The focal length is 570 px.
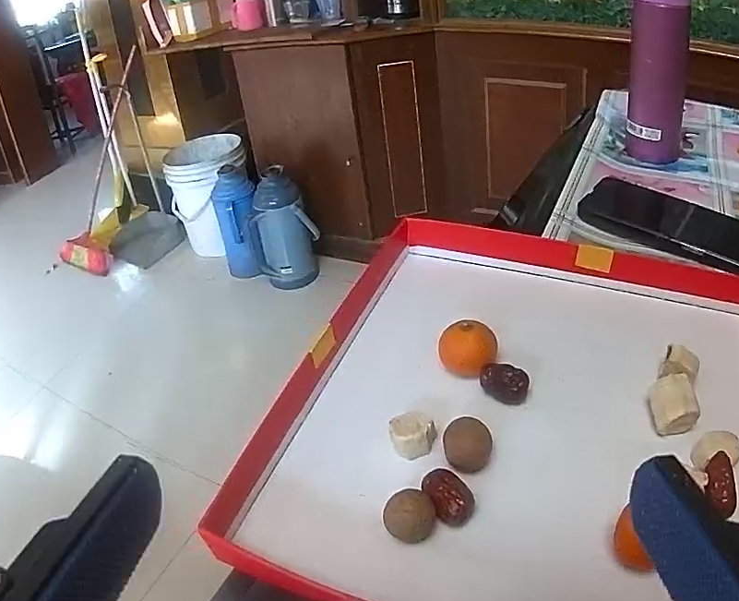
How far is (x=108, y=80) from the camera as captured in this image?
1952 mm

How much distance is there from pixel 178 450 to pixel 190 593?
38.7 cm

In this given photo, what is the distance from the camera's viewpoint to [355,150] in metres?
1.56

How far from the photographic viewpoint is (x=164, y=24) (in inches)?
65.89

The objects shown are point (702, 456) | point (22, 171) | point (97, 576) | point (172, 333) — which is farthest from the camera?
point (22, 171)

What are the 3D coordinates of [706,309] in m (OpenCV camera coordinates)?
(0.222, 0.007, 0.328)

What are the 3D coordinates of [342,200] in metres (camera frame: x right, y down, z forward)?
(-0.082, -0.301, 1.702)

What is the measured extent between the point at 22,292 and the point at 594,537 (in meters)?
2.33

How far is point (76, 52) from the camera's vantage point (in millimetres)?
3214

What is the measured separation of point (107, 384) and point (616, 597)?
1.57 meters

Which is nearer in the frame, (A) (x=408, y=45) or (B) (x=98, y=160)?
(A) (x=408, y=45)

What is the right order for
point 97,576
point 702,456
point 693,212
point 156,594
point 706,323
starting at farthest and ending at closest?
point 156,594
point 693,212
point 706,323
point 702,456
point 97,576

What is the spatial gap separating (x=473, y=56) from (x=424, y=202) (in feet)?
1.58

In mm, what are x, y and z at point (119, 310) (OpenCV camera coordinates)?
(-848, 35, 1794)

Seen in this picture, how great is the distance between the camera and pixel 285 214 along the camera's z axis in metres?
1.62

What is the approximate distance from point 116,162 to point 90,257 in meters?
0.41

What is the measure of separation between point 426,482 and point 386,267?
0.17 metres

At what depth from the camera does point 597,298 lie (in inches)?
13.61

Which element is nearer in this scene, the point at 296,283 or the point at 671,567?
the point at 671,567

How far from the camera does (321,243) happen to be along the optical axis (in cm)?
183.3

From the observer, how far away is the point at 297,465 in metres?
0.27

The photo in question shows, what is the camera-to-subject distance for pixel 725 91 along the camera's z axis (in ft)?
3.57

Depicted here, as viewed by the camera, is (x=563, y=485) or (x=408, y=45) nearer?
(x=563, y=485)
